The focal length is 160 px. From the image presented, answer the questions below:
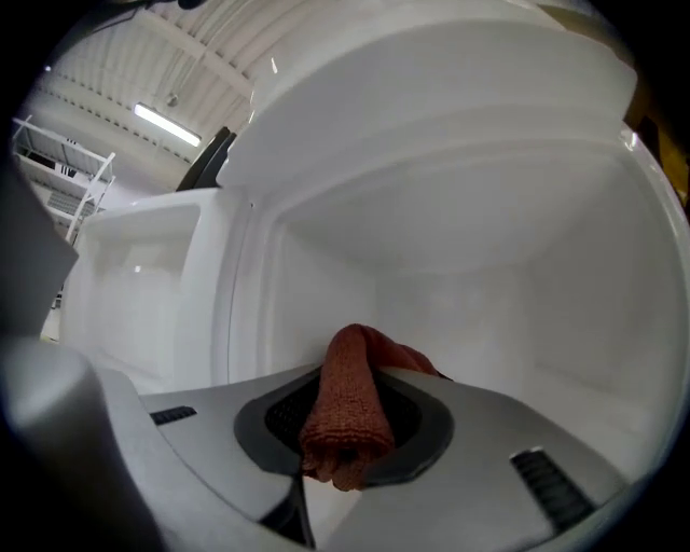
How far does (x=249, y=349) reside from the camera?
84 millimetres

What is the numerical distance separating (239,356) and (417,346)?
175 mm

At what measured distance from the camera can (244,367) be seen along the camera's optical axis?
0.263ft

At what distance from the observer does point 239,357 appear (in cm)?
8.0

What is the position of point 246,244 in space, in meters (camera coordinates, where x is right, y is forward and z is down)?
(-0.065, 0.095, -0.020)

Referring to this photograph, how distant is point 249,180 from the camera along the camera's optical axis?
3.51 inches

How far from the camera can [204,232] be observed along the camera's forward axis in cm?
8.8

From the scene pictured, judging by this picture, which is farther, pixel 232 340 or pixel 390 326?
pixel 390 326

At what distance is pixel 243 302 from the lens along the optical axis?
0.287ft

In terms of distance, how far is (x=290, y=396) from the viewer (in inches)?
2.37

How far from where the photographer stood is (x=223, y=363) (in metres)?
0.075

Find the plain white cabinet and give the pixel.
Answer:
(507, 302)

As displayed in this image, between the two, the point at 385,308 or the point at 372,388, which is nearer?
the point at 372,388

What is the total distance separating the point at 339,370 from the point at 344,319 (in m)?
0.081

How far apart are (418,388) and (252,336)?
0.307 ft

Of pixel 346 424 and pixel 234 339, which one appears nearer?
pixel 346 424

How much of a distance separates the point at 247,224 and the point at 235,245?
0.052 ft

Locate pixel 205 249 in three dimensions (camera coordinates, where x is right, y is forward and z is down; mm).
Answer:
(-92, 86, -16)
